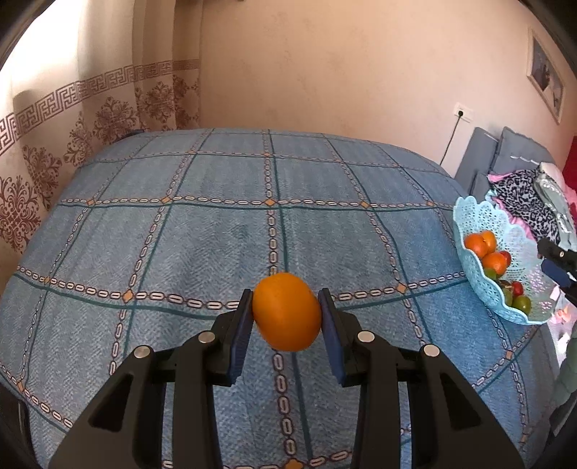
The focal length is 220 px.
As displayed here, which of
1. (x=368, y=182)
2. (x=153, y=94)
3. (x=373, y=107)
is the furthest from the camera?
(x=373, y=107)

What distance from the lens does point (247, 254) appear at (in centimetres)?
20.3

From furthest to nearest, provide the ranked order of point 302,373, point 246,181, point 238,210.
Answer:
point 246,181 → point 238,210 → point 302,373

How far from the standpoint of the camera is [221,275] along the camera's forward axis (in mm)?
183

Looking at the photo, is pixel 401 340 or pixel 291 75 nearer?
pixel 401 340

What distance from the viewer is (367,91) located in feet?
2.925

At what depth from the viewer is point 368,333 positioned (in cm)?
7.5

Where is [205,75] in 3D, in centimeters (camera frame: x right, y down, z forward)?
(-38.4, -77.5, 79.5)

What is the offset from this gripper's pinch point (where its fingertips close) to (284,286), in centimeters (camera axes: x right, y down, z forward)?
(-0.1, -1.1, -2.3)

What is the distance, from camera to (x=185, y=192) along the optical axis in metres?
0.249

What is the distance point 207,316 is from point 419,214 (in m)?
0.296

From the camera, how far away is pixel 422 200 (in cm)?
30.5

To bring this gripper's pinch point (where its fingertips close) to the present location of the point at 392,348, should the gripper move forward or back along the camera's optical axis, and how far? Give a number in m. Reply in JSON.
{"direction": "back", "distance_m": 0.064}

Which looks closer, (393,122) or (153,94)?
(153,94)

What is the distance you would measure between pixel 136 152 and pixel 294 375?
0.420 m

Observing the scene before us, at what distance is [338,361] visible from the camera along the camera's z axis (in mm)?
70

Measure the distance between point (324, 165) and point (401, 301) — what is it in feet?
0.806

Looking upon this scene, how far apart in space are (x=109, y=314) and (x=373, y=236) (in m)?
0.276

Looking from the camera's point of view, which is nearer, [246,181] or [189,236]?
[189,236]

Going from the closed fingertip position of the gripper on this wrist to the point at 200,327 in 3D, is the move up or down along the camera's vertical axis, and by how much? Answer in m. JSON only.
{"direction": "down", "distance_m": 0.031}

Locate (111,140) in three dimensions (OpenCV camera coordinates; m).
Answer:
(-0.457, -0.257, 0.402)

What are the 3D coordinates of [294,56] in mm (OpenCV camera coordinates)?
(39, -841, 768)

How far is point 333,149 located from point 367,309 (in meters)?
0.334

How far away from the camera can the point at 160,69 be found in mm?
452

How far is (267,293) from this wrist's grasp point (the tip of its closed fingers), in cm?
2.8

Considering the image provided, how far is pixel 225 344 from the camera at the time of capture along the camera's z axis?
7.3 centimetres

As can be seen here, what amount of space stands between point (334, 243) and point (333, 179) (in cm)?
12.7
